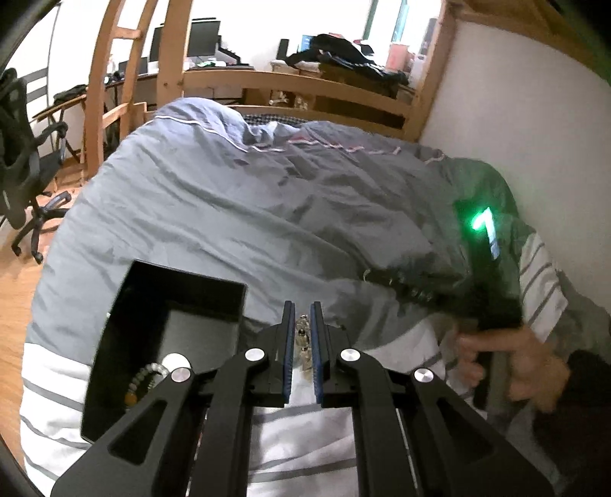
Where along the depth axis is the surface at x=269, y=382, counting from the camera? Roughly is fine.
3 in.
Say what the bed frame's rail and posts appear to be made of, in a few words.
Light-coloured wood
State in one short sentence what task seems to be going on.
A gripper is moving jewelry into or out of a black box on a bed.
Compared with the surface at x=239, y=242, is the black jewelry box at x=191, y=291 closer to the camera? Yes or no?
Yes.
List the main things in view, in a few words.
Gripper, black box, jewelry, bed, hand-held device, office chair, desk, monitor
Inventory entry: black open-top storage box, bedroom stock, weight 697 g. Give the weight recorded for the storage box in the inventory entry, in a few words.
697 g
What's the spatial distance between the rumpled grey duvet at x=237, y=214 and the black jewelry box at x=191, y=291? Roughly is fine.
6 in.
